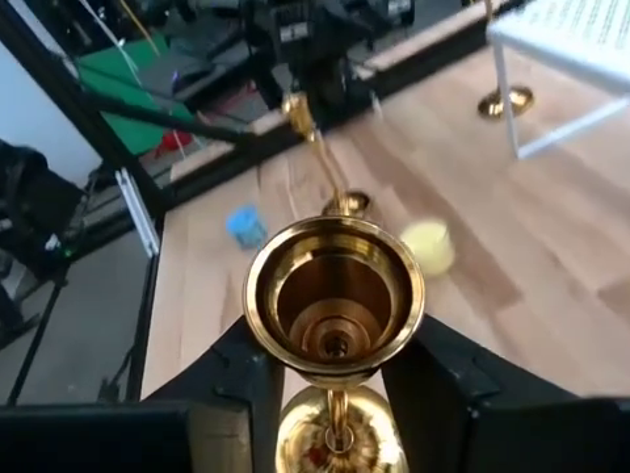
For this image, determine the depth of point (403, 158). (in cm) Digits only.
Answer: 58.3
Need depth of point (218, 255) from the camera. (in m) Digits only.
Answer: 0.601
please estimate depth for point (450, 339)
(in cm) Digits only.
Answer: 7.9
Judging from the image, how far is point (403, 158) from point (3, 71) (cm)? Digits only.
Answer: 283.9
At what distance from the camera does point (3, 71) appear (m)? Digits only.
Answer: 2.421
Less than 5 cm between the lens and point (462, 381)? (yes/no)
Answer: No
